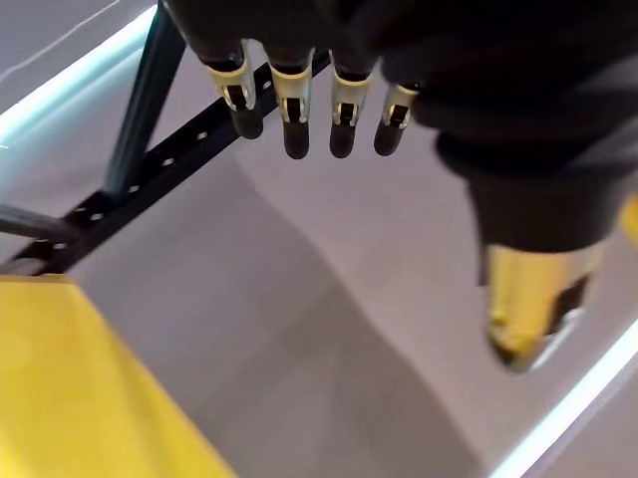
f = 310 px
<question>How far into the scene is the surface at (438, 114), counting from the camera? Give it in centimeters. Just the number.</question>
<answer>8.7</answer>
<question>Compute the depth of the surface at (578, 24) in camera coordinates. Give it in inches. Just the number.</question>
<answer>2.3</answer>
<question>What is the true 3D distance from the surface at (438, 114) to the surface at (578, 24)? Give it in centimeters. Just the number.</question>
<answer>3.3</answer>
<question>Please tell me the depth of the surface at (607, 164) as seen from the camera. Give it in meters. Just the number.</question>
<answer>0.086</answer>
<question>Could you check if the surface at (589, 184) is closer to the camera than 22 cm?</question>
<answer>yes</answer>
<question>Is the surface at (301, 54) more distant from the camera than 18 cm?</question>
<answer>no</answer>
